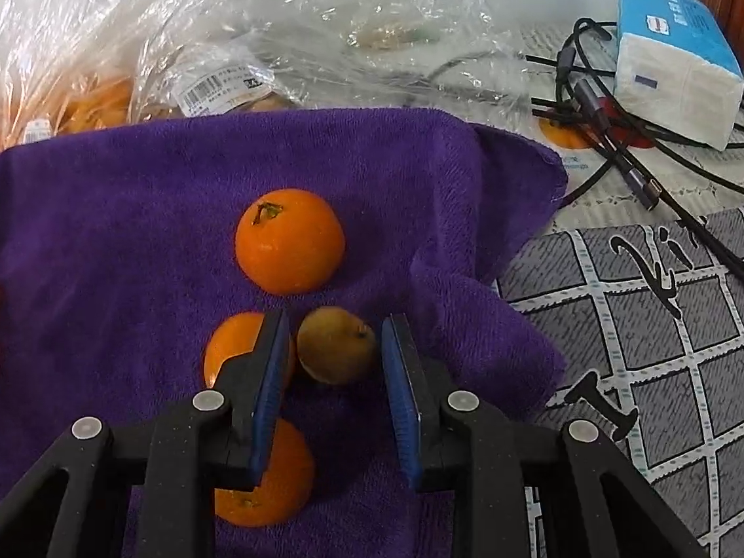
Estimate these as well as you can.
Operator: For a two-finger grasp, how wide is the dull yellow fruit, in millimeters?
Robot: 27 mm
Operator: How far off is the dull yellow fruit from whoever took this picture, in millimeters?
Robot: 125 mm
